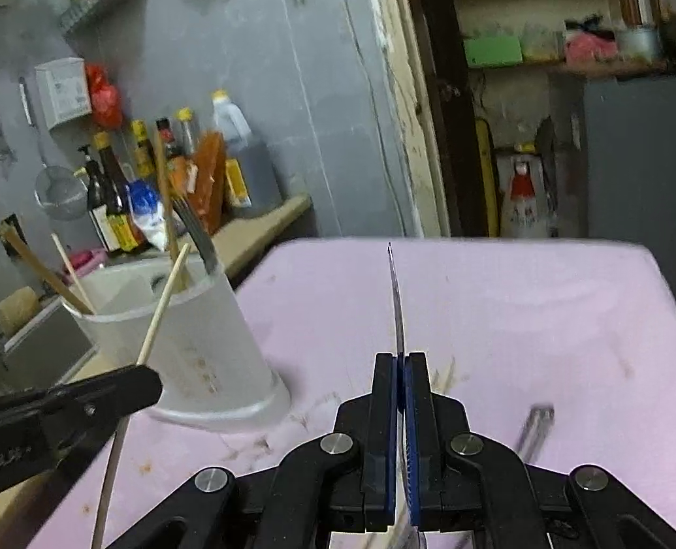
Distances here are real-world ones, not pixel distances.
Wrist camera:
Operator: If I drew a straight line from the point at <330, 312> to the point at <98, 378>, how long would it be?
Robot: 27.1 cm
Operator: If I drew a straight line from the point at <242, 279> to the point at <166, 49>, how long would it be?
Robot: 56.5 cm
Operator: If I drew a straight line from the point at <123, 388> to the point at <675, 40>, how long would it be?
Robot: 126.7 cm
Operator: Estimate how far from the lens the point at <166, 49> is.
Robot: 73.5 cm
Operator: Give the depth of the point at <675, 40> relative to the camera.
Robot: 63.4 cm
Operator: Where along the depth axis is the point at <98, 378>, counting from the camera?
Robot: 14.3 cm
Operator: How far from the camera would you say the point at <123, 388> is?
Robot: 14.6 cm
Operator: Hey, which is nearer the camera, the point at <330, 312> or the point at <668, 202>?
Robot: the point at <330, 312>
